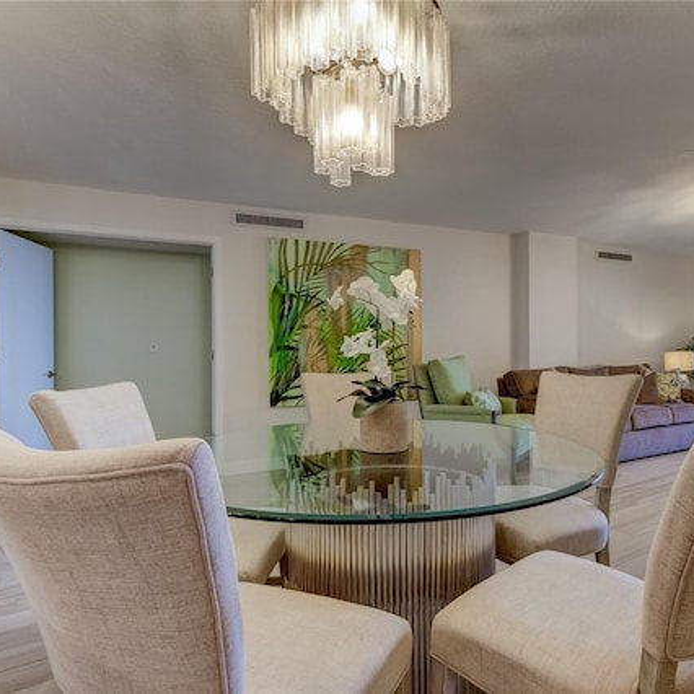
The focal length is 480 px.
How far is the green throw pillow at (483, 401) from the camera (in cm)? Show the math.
Edge pixels: (465, 396), (502, 407)
Real size: about 36.2 cm
Size in the image = sqrt((502 - 465)^2 + (407 - 396)^2) = 39 px
Distance from the camera = focal length * real size / size in the image = 480 * 36.2 / 39 = 445.5 cm
